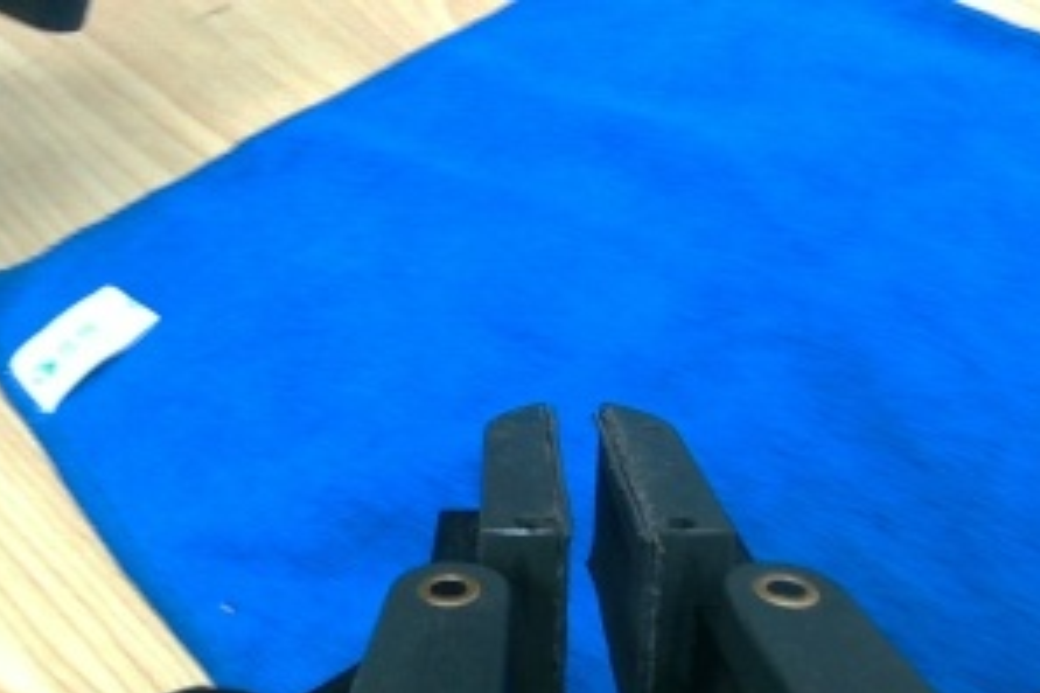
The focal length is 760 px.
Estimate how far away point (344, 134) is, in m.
0.239
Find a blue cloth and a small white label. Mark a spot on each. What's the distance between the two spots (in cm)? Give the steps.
Blue cloth: pixel (849, 229), depth ≈ 20.1 cm
Small white label: pixel (96, 330), depth ≈ 19.8 cm
Difference across the image ≈ 20.0 cm
Depth difference = 20.1 - 19.8 = 0.3 cm
Distance = √(difference across the image² + depth difference²) = √(20.0² + 0.3²) = 20.0 cm
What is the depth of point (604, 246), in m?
0.204
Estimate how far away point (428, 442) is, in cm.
17.1
